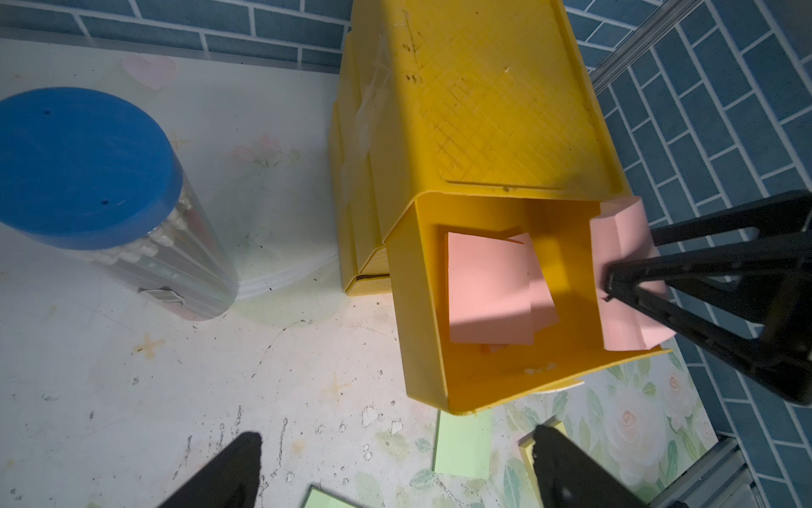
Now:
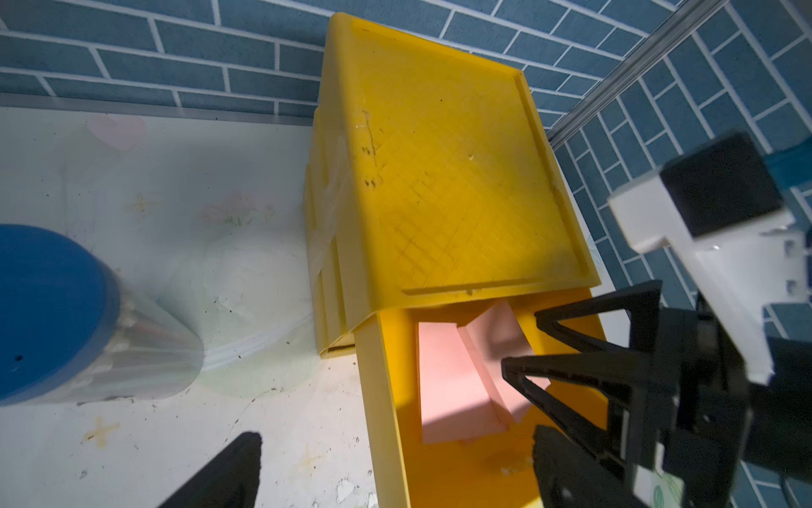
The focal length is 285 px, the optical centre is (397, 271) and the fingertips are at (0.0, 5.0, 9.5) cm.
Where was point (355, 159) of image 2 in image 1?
[396, 55]
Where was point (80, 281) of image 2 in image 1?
[150, 147]
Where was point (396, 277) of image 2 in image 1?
[436, 166]
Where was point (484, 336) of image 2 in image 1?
[513, 254]
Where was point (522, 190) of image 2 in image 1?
[556, 107]
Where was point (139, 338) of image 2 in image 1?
[194, 227]
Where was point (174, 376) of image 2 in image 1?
[215, 293]
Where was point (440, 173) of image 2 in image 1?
[476, 81]
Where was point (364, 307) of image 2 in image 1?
[404, 196]
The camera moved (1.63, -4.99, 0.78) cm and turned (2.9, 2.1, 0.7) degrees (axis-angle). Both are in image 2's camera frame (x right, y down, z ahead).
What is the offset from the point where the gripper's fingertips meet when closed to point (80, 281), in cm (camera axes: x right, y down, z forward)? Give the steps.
Same point in image 1: (150, 147)
Lens distortion: small, but non-square pixels can throw off triangulation
Depth ≈ 12.1 cm
Right of the camera = (x - centre x) * depth / focal length = (80 - 397) * 12.1 / 285 = -13.5 cm
Down from the camera = (y - centre y) * depth / focal length = (281 - 271) * 12.1 / 285 = 0.4 cm
From the fingertips = (right, down, depth) - fingertips = (-13.5, 0.4, 12.1) - (0.0, 5.0, 9.5) = (-13.5, -4.6, 2.6) cm
If I closed now, would that point be between the fingertips? no
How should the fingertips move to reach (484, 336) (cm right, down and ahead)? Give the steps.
Same point in image 1: (513, 254)
Lens distortion: small, but non-square pixels can throw off triangulation
Depth ≈ 21.2 cm
Right of the camera ≈ 6.5 cm
Down from the camera ≈ 4.5 cm
From the fingertips = (right, down, depth) - fingertips = (6.5, 4.5, 21.2) - (0.0, 5.0, 9.5) = (6.5, -0.5, 11.7) cm
If I closed now, would that point be between the fingertips? no
